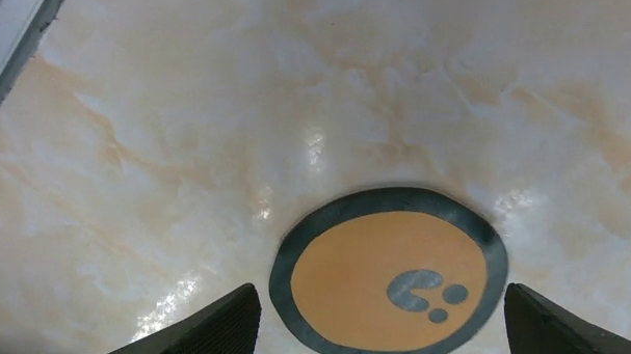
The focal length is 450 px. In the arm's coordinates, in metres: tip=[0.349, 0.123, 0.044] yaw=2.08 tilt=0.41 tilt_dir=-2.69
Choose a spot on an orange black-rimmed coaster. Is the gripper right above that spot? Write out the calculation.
Orange black-rimmed coaster: at (391, 266)
Going straight down, the gripper lands at: (380, 261)
Gap right in the picture ≈ 0.003 m
Gap up in the picture ≈ -0.002 m
Picture right, in the arm's axes = (cos(yaw), sin(yaw)) = (cos(2.08), sin(2.08)) = (-0.487, 0.873)
Picture up, in the arm's axes = (-sin(yaw), cos(yaw)) = (-0.873, -0.487)
Move = gap right × picture right + gap up × picture up = 0.003 × (-0.487, 0.873) + (-0.002) × (-0.873, -0.487) = (0.000, 0.004) m
Target = tip + move = (0.349, 0.123) + (0.000, 0.004) = (0.349, 0.127) m
Distance to move = √(0.000² + 0.004²) = 0.004 m
Lined up (within 0.02 m)? 0.004 < 0.02, so yes
